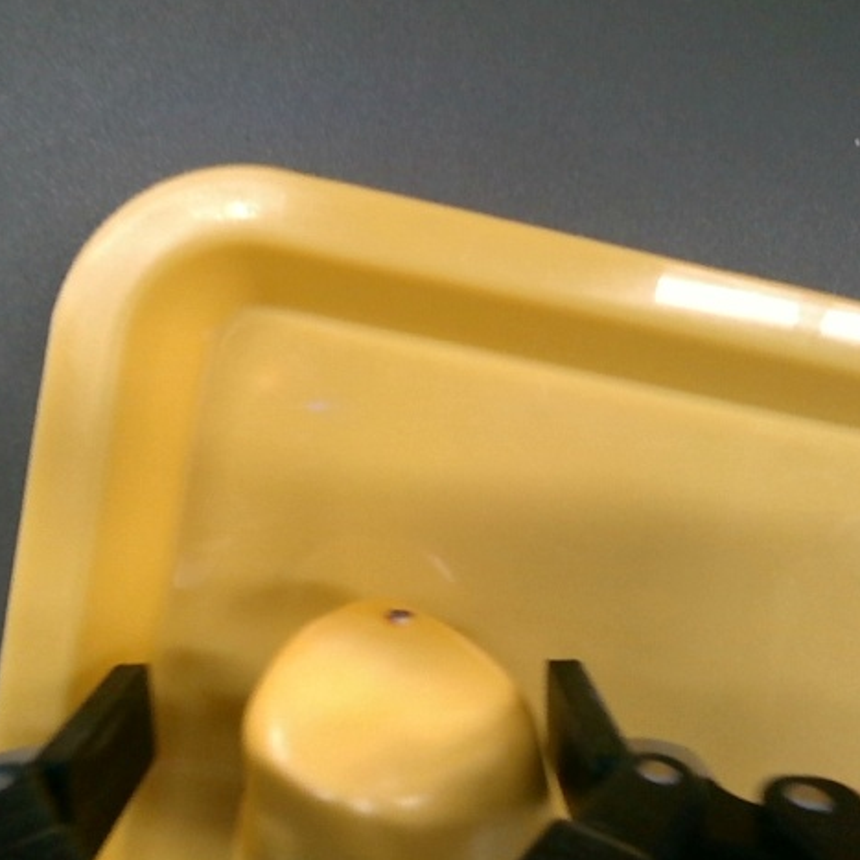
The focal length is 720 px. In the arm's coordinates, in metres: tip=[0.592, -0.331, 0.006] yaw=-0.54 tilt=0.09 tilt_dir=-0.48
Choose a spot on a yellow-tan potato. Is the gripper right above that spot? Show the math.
Yellow-tan potato: at (391, 732)
Going straight down, the gripper lands at: (351, 712)
Gap right in the image ~ 0.006 m
Gap up in the image ~ 0.011 m, after correcting for the viewing angle (in raw pixels, the point is below the landing spot)
Image right, in the arm's axes = (cos(yaw), sin(yaw)) = (cos(-0.54), sin(-0.54)) = (0.858, -0.514)
Image up, in the arm's axes = (-sin(yaw), cos(yaw)) = (0.514, 0.858)
Move = gap right * image right + gap up * image up = 0.006 * (0.858, -0.514) + 0.011 * (0.514, 0.858) = (0.011, 0.006) m
Goal = tip + move = (0.592, -0.331) + (0.011, 0.006) = (0.603, -0.325) m
Length of the move = sqrt(0.011**2 + 0.006**2) = 0.013 m
Lined up (within 0.02 m)? 0.013 < 0.02, so yes
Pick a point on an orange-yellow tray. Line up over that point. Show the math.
Orange-yellow tray: at (135, 455)
Going straight down, the gripper lands at: (351, 712)
Gap right in the image ~ -0.045 m
Gap up in the image ~ 0.061 m
Image right, in the arm's axes = (cos(yaw), sin(yaw)) = (cos(-0.54), sin(-0.54)) = (0.858, -0.514)
Image up, in the arm's axes = (-sin(yaw), cos(yaw)) = (0.514, 0.858)
Move = gap right * image right + gap up * image up = -0.045 * (0.858, -0.514) + 0.061 * (0.514, 0.858) = (-0.007, 0.075) m
Goal = tip + move = (0.592, -0.331) + (-0.007, 0.075) = (0.585, -0.256) m
Length of the move = sqrt((-0.007)**2 + 0.075**2) = 0.075 m
Lined up to begin with (within 0.02 m)? 0.075 >= 0.02, so no
